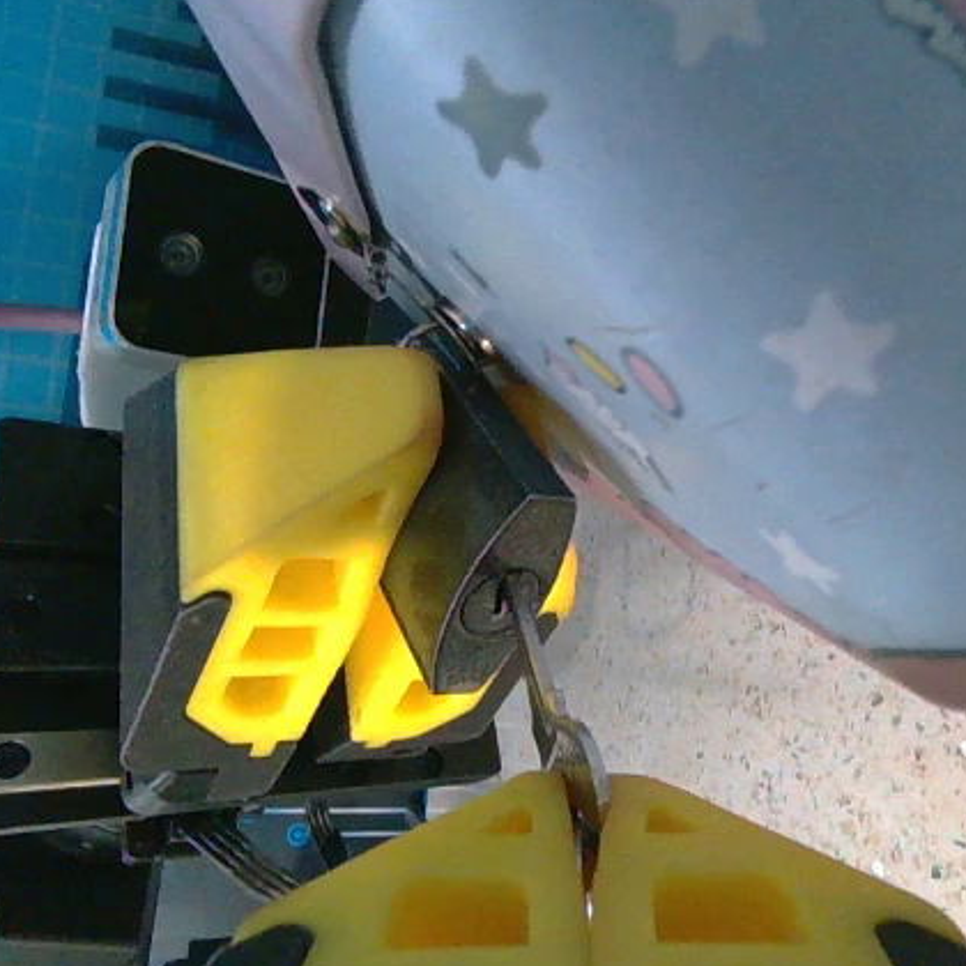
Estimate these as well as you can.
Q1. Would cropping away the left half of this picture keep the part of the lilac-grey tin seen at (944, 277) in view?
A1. yes

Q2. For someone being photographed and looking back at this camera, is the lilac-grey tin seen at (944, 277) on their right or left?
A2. left

